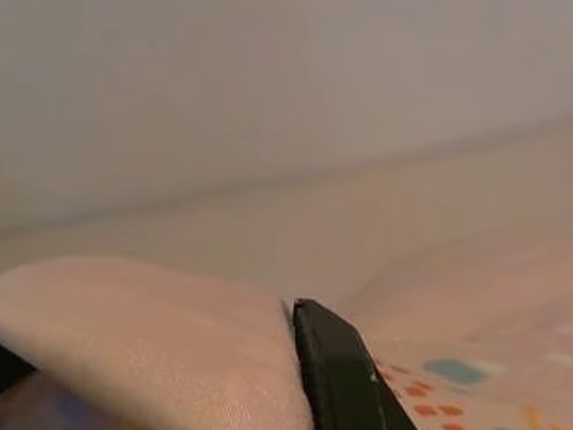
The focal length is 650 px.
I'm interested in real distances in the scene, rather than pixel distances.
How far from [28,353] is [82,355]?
0.02 metres

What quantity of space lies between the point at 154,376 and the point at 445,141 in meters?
0.88

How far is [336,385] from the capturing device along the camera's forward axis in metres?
0.08

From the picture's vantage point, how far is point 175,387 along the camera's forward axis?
0.08 meters

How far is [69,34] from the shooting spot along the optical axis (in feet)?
2.73

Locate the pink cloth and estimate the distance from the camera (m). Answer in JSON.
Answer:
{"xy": [178, 369], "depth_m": 0.078}

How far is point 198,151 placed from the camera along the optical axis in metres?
0.92

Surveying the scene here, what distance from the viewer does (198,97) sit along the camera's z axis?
878mm

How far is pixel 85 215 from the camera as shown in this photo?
978mm

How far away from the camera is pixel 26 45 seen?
83.8 centimetres

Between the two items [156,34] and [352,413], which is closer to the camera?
[352,413]

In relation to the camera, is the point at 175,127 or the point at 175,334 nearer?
the point at 175,334

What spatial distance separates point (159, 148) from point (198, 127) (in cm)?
6.5

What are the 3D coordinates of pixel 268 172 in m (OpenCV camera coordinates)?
(-0.027, -0.061, 0.939)

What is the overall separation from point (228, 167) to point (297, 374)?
864mm

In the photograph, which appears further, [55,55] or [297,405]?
[55,55]

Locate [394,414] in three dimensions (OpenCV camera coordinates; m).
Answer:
(0.012, 0.023, 0.076)

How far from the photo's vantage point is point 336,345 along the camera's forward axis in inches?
3.29
